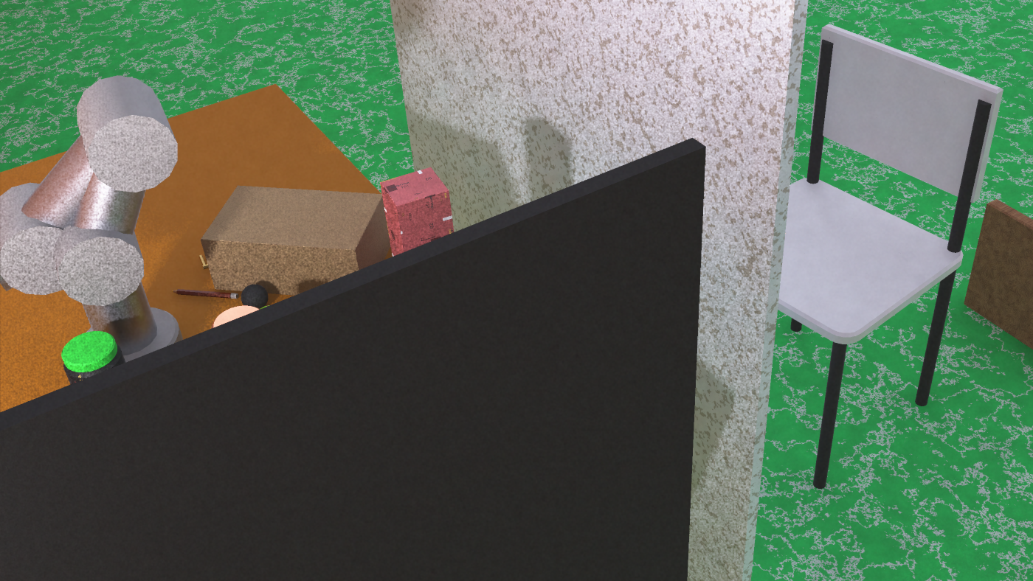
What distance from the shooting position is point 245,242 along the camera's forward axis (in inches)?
66.70

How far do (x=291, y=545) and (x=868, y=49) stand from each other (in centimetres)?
181.1

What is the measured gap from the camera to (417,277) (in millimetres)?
961

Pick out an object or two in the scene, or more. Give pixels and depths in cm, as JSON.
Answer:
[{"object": "ball", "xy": [254, 296], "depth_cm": 169.4}, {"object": "pencil", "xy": [206, 293], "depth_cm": 174.9}]

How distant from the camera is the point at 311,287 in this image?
5.659 feet

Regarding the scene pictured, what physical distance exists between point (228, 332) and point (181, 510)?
0.562 feet

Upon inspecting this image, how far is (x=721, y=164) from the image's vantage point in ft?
4.980

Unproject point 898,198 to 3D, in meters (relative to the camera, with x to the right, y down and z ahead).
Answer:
(1.137, -0.273, 3.415)

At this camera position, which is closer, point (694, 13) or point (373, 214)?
point (694, 13)

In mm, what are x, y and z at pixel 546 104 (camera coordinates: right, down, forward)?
(49, -308, 1896)

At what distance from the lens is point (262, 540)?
102.6cm

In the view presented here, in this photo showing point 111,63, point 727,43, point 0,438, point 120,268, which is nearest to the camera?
point 0,438

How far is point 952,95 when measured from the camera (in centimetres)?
229.7

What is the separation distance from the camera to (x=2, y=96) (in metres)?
4.308

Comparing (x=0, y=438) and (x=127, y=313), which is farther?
(x=127, y=313)

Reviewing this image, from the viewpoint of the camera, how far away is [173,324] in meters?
1.652

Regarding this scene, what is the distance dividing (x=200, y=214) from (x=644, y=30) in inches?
32.67

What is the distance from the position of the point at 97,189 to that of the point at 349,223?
0.383 m
